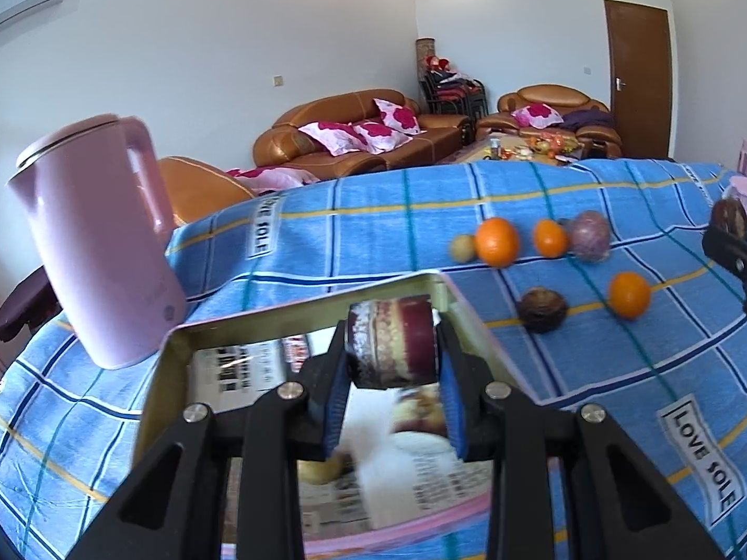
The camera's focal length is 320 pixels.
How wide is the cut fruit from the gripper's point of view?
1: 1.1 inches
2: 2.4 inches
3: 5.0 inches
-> 1
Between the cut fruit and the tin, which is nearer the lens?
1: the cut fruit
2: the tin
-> 1
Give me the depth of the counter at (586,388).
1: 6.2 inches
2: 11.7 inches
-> 1
